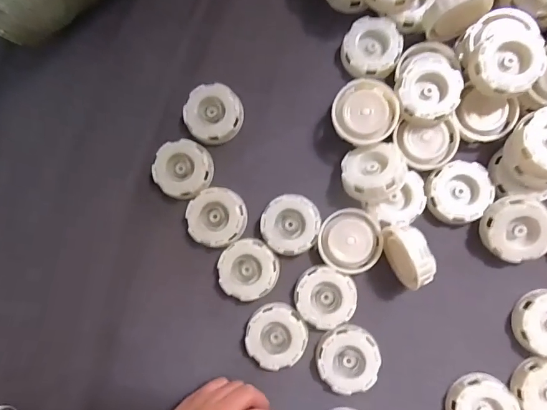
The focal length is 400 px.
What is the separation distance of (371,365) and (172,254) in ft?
0.799

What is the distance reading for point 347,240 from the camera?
1.366ft

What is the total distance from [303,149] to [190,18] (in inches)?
7.98

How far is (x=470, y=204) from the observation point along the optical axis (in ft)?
1.346

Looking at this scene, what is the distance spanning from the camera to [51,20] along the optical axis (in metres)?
0.445

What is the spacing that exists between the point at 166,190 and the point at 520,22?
1.290 ft

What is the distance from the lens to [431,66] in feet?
1.333

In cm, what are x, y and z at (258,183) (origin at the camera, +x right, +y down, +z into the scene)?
(-1.7, -2.5, 45.8)

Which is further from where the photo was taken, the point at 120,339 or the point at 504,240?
the point at 120,339

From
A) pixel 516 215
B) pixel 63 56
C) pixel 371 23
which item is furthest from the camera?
pixel 63 56

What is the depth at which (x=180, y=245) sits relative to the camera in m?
0.456

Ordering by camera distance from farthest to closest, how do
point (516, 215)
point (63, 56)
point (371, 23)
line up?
point (63, 56) → point (371, 23) → point (516, 215)

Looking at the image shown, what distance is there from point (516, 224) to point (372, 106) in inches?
7.26

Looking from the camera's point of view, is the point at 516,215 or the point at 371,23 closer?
the point at 516,215

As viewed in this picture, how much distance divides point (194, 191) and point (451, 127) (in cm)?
28.2

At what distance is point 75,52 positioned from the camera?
47.4cm

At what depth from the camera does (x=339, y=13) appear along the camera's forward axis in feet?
1.484

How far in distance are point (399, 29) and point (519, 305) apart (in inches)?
12.38

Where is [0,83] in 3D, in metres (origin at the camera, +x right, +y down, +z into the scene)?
(-0.344, -0.154, 0.507)

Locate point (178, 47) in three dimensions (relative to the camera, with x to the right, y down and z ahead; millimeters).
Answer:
(-109, -181, 461)

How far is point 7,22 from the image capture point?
1.356 ft

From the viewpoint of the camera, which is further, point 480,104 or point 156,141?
point 156,141

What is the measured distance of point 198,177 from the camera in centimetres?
44.1
